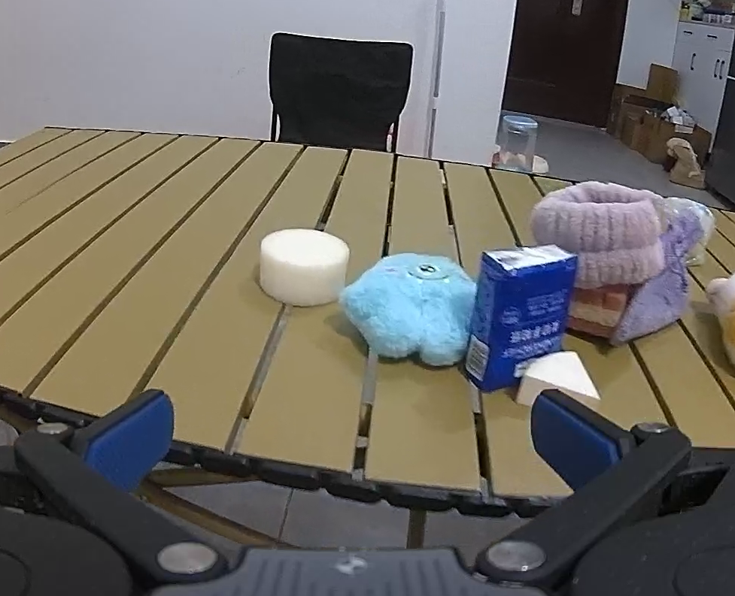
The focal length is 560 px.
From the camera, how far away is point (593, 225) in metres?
0.318

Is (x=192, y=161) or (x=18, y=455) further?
(x=192, y=161)

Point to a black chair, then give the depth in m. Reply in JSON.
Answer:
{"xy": [340, 90], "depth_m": 1.336}

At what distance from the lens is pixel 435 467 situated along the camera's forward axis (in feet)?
0.832

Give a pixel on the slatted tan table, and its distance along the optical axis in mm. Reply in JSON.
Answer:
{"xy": [56, 237], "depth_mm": 417}

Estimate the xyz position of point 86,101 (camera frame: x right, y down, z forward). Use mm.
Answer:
(-1079, -743, 1870)

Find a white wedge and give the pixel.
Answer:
(558, 377)

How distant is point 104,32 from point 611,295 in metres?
2.045

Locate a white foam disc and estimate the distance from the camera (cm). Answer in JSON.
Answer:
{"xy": [305, 264], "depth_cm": 35.7}

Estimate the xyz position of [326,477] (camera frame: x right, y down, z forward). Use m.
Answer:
(-0.018, 0.081, 0.244)

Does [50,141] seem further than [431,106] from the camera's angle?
No

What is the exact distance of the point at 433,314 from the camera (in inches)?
12.68

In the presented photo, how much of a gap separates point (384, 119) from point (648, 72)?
334.6cm

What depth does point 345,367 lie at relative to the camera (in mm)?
315

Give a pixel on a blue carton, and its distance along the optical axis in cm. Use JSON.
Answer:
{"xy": [519, 316], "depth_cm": 28.6}

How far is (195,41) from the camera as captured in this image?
174.4cm

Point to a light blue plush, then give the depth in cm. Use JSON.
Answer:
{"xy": [406, 308], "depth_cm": 31.8}

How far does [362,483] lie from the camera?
242 millimetres

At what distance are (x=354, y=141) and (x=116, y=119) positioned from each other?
42.56 inches

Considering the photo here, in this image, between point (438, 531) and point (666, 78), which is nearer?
point (438, 531)

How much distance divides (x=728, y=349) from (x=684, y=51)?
162.39 inches

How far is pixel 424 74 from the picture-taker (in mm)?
1748

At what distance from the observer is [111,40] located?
69.12 inches
